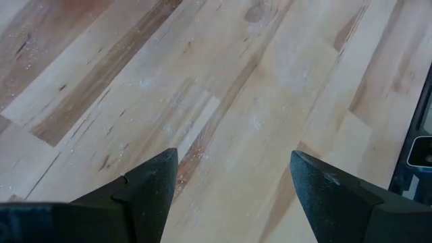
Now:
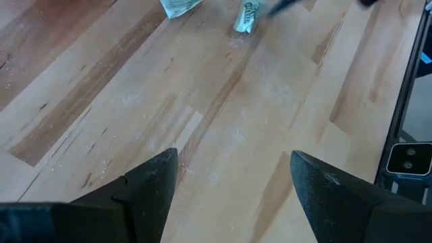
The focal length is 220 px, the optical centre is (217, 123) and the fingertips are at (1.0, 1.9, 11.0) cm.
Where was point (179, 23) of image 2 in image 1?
[197, 4]
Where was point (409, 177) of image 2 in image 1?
[430, 171]
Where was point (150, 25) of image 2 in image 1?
[168, 7]
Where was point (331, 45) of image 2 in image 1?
[353, 31]
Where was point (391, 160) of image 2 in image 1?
[413, 153]
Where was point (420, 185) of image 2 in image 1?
out of view
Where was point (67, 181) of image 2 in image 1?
[85, 163]
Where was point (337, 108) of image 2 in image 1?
[357, 97]
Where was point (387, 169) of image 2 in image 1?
[408, 161]
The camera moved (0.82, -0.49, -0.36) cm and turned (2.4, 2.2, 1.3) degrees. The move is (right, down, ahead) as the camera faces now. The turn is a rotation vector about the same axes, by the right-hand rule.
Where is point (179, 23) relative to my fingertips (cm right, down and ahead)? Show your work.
In image 1: (197, 4)
Lens distortion: small
Without the rotation = (197, 4) rotated by (-2.4, -2.2, -1.3) degrees = (186, 16)
Shift in x = 186 - 179 = 7 px, too small to triangulate
Estimated depth ~ 22.7 cm
Right of the camera ~ -4.0 cm
Down from the camera ~ -10.5 cm
From the fingertips = (right, down, depth) - fingertips = (-4.0, -10.5, 22.7) - (1.0, 1.9, 11.0) = (-5.0, -12.4, 11.7) cm
Between the fingers? no
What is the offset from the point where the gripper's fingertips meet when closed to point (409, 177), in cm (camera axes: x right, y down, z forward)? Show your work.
In image 1: (430, 171)
Lens distortion: small
Without the rotation = (430, 171) rotated by (-2.4, -2.2, -1.3) degrees = (417, 174)
Shift in x = 417 - 409 = 8 px, too small to triangulate
Estimated depth ~ 24.7 cm
Right of the camera ~ 21.9 cm
Down from the camera ~ 6.2 cm
From the fingertips = (right, down, depth) - fingertips = (21.9, 6.2, 24.7) - (1.0, 1.9, 11.0) = (20.9, 4.3, 13.7) cm
Between the fingers? no
